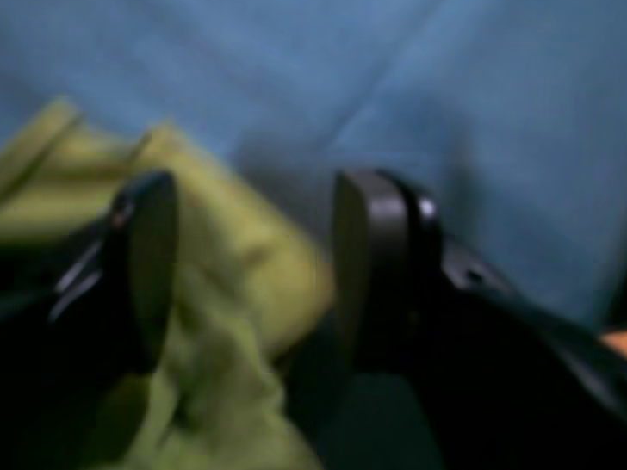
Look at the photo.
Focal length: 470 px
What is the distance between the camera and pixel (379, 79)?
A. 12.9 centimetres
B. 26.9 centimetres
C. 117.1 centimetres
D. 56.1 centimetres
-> B
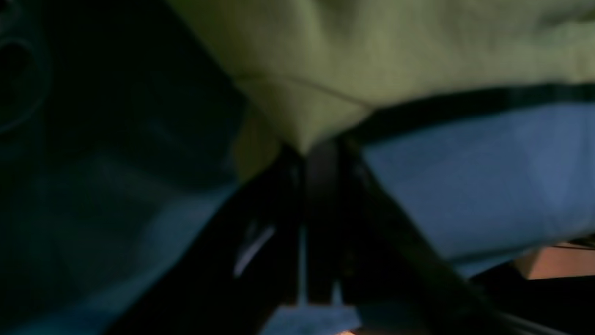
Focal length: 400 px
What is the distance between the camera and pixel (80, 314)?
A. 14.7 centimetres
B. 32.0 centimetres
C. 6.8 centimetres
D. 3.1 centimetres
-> A
